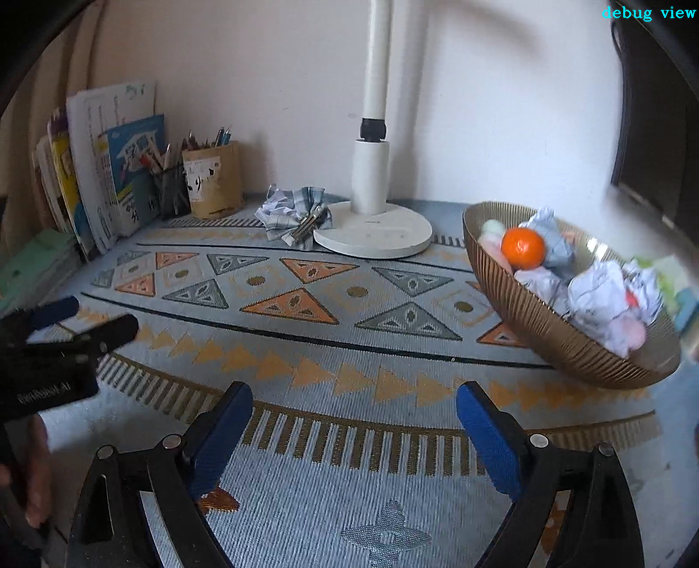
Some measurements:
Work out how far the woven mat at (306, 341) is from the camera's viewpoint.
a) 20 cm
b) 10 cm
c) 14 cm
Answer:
a
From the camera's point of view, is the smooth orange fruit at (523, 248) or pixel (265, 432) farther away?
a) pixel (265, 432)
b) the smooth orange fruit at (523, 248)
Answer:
b
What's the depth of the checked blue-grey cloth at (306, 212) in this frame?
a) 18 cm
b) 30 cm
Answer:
b
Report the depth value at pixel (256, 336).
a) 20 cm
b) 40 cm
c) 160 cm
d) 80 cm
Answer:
a
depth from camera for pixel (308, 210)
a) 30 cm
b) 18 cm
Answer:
a
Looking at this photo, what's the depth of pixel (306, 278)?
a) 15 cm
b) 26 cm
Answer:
b
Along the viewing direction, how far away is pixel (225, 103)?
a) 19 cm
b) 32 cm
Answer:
b
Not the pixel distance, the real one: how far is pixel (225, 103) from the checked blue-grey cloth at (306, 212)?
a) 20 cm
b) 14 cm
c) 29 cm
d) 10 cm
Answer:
c
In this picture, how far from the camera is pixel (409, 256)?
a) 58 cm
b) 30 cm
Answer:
b
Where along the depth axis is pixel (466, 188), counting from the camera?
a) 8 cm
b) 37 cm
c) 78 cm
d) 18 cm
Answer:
b
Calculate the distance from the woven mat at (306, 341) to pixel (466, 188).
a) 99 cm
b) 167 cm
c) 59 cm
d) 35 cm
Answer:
d
